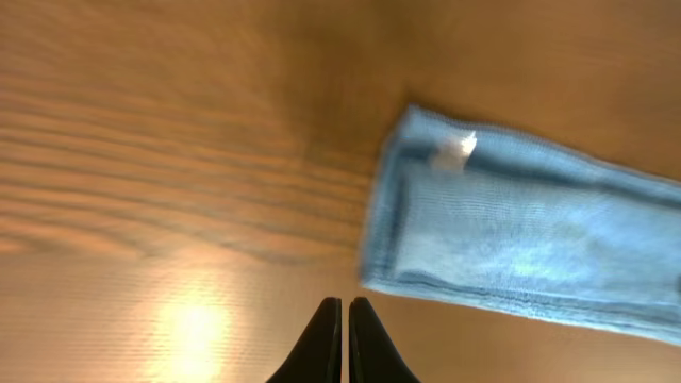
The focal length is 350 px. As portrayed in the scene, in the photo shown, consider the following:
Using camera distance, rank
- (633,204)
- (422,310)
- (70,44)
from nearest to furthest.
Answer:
(70,44) < (422,310) < (633,204)

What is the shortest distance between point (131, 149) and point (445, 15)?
21.8cm

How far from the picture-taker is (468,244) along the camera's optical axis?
247 mm

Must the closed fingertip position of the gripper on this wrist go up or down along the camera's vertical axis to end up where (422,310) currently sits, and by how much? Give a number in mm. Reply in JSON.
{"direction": "down", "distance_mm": 51}

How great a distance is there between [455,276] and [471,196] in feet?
0.192

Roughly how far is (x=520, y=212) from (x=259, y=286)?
0.193 meters

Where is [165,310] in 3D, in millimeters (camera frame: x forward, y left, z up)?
(216, 112, -74)

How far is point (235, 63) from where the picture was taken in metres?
0.211

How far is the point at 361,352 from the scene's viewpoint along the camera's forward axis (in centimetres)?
6.4

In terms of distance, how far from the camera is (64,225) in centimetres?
20.2

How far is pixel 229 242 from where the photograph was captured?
21.9cm

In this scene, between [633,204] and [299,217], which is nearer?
[299,217]

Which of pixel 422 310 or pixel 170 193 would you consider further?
pixel 422 310

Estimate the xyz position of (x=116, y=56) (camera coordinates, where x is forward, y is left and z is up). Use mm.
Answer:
(199, 132, 79)

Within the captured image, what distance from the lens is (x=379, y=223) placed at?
9.25 inches

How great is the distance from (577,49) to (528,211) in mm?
123

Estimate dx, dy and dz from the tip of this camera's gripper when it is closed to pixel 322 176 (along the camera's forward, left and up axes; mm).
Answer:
(131, 12, 44)

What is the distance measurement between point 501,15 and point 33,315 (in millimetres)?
355

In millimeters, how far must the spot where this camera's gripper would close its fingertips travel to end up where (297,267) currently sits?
137

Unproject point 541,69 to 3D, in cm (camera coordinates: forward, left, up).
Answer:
(24.5, -14.2, 8.8)

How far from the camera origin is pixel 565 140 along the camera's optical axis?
0.832 ft

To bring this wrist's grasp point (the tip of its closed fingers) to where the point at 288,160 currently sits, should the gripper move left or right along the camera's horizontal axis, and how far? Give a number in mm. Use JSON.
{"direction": "left", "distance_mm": 34}

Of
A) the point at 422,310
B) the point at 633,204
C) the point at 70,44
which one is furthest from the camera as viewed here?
the point at 633,204

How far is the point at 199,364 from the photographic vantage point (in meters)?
0.223

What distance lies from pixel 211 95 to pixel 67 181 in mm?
97

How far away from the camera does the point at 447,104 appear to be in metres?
0.236

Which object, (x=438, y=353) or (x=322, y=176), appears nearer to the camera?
(x=322, y=176)
